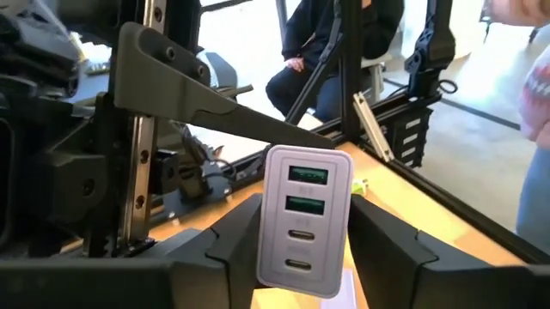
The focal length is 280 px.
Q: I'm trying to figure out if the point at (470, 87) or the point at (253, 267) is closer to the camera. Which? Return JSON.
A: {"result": "point at (253, 267)"}
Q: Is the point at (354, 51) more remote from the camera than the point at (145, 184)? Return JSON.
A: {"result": true}
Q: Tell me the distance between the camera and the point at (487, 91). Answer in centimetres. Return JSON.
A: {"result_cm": 218.2}
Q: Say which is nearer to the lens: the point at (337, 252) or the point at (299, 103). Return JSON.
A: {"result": "point at (337, 252)"}
